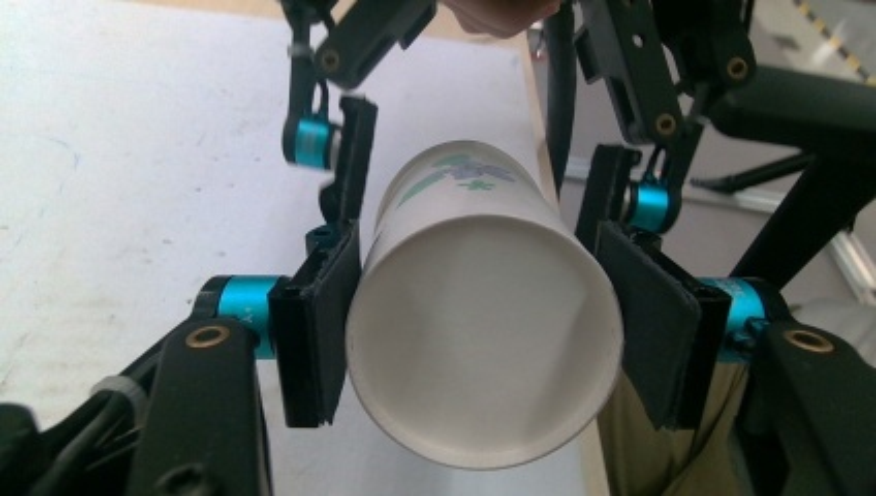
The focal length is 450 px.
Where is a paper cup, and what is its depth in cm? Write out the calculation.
Location: (484, 317)
Edge pixels: (361, 400), (573, 236)
Size in the image = sqrt((573 - 361)**2 + (400 - 236)**2) = 268 px
Real size ~ 5.1 cm
Depth = focal length * real size / size in the image = 450 * 5.1 / 268 = 8.6 cm
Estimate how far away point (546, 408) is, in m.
0.09
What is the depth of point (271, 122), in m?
0.33
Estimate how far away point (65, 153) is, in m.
0.29
